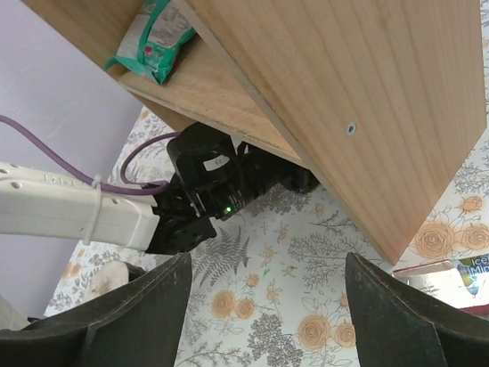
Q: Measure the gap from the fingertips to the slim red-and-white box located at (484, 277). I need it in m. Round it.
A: 0.25 m, roughly.
